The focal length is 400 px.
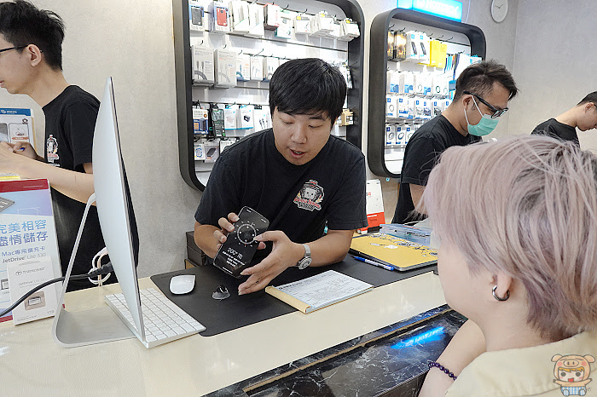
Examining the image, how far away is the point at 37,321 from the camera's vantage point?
104cm

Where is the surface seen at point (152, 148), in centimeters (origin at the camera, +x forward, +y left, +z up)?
(274, 100, 34)

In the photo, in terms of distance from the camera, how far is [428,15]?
12.5 ft

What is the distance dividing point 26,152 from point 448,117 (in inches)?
88.0

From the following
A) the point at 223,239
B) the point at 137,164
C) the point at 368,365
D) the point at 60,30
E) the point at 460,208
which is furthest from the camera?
the point at 137,164

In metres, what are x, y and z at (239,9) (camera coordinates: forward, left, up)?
(2.78, 0.41, 1.30)

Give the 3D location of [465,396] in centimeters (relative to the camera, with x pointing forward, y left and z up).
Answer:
(62, -26, -30)

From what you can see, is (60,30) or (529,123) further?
(529,123)

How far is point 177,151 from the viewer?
2836 mm

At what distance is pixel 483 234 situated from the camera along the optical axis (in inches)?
23.3

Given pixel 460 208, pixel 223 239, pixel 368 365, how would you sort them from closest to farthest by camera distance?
pixel 460 208
pixel 368 365
pixel 223 239

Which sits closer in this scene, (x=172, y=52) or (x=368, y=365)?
(x=368, y=365)

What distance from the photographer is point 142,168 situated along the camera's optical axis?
2717 mm

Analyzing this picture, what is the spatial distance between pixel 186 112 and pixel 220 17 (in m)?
0.70

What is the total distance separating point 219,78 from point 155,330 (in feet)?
6.81

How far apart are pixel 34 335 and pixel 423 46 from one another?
3.79 m

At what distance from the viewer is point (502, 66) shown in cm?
232

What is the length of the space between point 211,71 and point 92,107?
125 centimetres

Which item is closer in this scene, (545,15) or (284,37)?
(284,37)

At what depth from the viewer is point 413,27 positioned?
13.0ft

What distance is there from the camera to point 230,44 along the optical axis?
114 inches

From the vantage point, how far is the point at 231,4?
276 cm

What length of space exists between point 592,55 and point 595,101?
1.43 m
